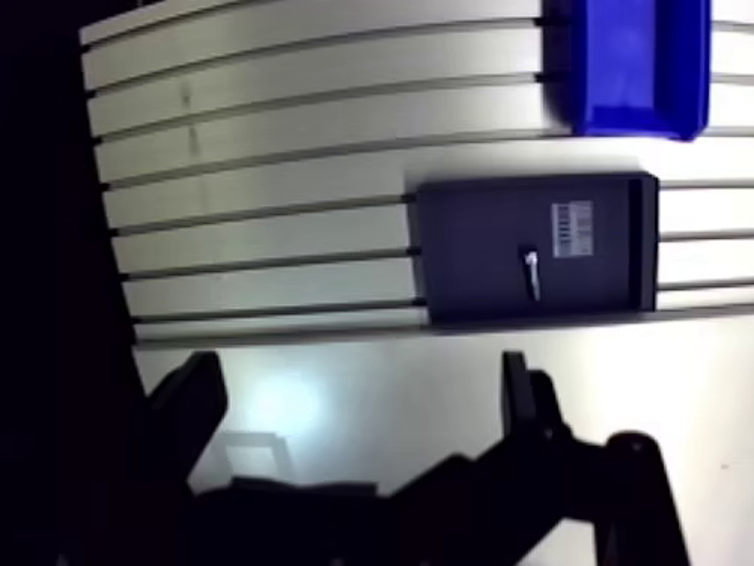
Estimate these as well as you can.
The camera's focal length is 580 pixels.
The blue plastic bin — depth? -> 0.463 m.
